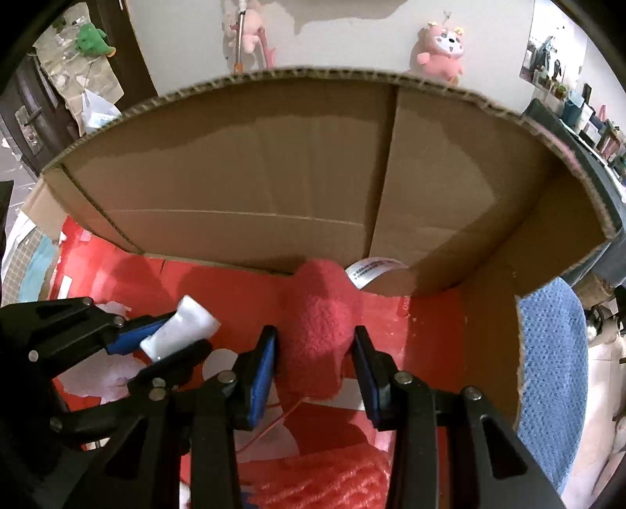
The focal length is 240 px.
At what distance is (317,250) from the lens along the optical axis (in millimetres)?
133

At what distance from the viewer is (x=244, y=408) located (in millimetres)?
67

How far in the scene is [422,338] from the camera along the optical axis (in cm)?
14.4

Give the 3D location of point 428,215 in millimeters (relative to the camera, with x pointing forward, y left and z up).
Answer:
(89, -47, 23)

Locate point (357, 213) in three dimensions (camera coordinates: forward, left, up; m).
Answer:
(0.099, -0.019, 0.025)

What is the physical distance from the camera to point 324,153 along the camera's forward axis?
2.94 inches

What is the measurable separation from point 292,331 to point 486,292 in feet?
0.339

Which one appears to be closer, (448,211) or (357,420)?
(448,211)

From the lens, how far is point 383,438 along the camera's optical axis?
12.1 centimetres

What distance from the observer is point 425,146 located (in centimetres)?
6.2

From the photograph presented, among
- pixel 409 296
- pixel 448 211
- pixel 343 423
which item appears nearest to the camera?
pixel 448 211

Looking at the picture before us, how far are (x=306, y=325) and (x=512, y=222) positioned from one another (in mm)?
104

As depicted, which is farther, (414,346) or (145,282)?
(145,282)

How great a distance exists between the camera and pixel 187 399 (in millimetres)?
68

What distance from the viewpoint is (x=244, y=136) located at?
0.236ft

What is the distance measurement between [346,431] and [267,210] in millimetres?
137

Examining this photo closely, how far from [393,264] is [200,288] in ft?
0.465
